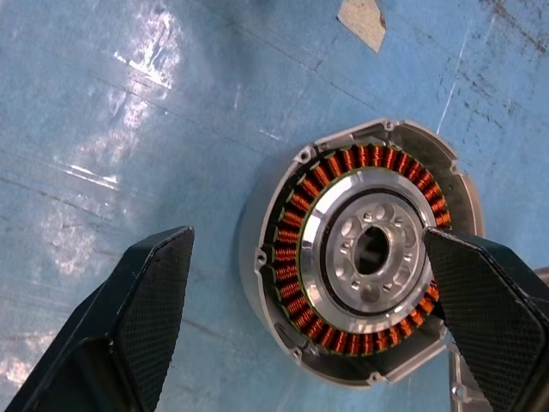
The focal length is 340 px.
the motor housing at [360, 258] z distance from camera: 12.5 centimeters.
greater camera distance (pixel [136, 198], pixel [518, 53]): Pixel [518, 53].
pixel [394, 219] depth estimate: 12.5 centimeters.
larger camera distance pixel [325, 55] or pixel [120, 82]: Pixel [325, 55].
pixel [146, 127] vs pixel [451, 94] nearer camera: Pixel [146, 127].
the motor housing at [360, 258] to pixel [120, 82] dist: 10.6 centimeters.
